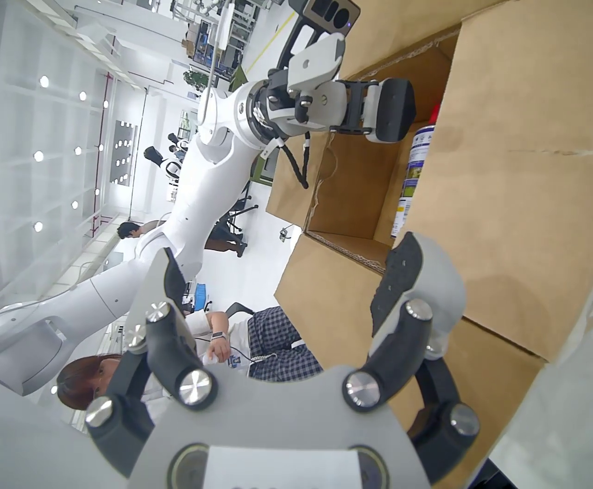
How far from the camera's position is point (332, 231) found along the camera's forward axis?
38.3 cm

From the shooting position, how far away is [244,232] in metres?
3.228

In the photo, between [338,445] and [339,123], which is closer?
[338,445]

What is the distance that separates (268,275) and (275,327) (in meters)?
1.384

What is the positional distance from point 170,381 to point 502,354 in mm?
184

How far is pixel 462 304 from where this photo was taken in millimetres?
76

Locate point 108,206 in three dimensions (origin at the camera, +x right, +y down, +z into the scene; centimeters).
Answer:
(-446.4, -82.2, 538.0)

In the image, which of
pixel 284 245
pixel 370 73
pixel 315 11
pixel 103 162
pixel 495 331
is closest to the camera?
pixel 495 331

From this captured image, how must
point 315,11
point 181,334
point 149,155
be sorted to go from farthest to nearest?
point 149,155, point 315,11, point 181,334

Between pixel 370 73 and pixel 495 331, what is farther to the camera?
pixel 370 73

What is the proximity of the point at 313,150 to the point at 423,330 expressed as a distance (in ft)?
1.137

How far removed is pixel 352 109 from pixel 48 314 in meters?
0.577

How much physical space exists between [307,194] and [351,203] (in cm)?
8.0

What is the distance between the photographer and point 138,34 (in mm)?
4357

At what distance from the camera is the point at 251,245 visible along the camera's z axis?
2.934 m

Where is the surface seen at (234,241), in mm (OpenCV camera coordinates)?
(-755, 32, 3134)

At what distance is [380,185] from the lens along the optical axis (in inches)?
15.53

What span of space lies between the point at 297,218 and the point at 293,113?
208 millimetres

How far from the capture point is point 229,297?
3.257 meters

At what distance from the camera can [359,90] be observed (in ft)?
0.687

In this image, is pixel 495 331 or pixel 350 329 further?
pixel 350 329

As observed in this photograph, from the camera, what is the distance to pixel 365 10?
0.254 metres

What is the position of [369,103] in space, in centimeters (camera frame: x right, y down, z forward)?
(8.0, -13.4, 21.0)
